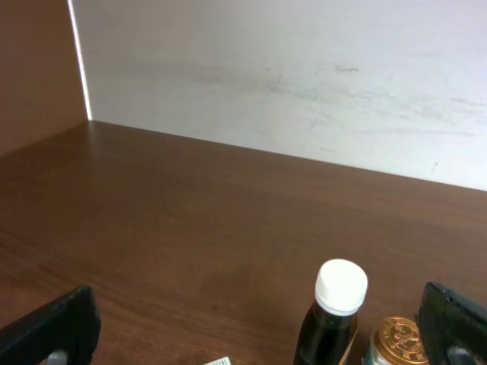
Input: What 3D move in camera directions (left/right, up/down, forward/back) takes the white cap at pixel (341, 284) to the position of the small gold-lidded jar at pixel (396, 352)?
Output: 4.5 cm right, then 5.5 cm down, then 2.7 cm forward
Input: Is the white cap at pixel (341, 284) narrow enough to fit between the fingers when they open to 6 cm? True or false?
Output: true
